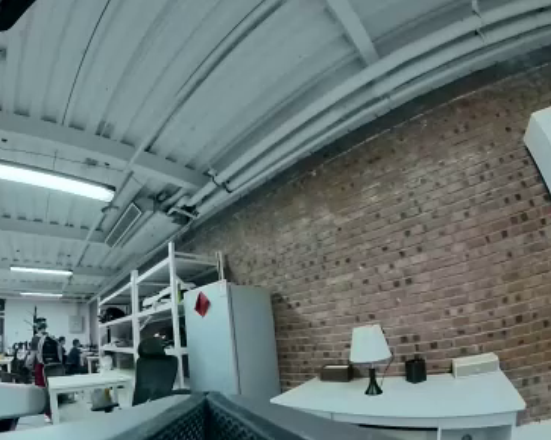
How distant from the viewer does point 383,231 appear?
1668 mm

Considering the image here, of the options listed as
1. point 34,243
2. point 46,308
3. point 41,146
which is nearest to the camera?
point 41,146

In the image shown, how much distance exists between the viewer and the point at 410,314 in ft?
4.584

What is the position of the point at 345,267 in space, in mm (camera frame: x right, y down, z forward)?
(527, 336, 1735)

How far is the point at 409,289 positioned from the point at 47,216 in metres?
4.090

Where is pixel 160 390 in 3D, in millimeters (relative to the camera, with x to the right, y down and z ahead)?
(-798, 1258, 1230)

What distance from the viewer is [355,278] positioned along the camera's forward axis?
1.666 metres

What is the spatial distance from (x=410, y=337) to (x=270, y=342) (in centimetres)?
101.7

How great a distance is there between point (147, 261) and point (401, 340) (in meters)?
3.679

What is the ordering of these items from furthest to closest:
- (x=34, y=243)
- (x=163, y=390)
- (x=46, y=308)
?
(x=46, y=308) → (x=34, y=243) → (x=163, y=390)

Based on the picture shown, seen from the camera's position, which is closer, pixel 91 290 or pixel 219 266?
pixel 219 266

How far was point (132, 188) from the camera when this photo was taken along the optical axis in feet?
8.047

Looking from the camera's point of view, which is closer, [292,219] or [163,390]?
[163,390]

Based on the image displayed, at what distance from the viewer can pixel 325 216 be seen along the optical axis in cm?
194.8

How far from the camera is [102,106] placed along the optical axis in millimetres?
1496

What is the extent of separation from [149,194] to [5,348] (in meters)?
4.620

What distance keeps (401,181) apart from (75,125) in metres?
2.596

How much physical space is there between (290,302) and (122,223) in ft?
7.638

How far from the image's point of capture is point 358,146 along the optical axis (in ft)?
6.425

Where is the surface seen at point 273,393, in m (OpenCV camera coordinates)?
(0.070, 1.337, 1.501)

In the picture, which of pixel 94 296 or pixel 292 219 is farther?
pixel 94 296

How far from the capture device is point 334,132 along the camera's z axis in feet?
6.344

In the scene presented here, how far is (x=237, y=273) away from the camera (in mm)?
2293
